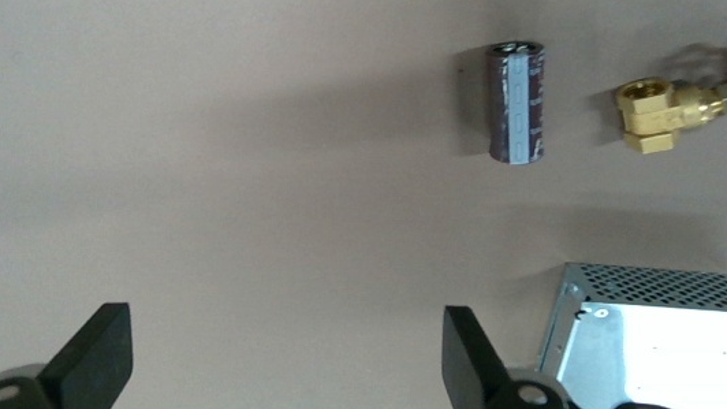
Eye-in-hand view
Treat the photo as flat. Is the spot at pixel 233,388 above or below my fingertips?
below
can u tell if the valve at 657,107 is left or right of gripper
right
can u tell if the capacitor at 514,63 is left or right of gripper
right
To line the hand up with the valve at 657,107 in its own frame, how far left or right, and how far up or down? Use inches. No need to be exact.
7 inches right, 3 inches up
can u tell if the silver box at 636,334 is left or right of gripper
right
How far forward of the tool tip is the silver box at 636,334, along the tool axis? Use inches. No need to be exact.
6 inches
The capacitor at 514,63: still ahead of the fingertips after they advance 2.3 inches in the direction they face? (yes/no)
yes
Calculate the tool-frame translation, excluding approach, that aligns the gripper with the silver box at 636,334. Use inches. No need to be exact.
8 inches right, 3 inches down
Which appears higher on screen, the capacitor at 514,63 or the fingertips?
the capacitor at 514,63
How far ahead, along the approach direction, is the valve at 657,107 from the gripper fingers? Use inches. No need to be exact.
5 inches
